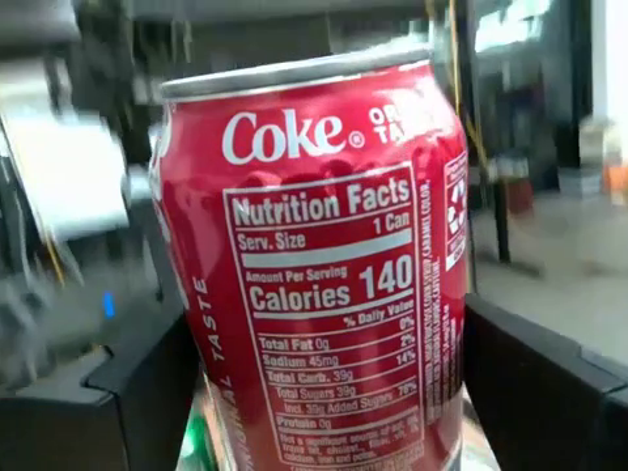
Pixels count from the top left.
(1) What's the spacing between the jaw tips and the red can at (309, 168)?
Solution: 5.6 centimeters
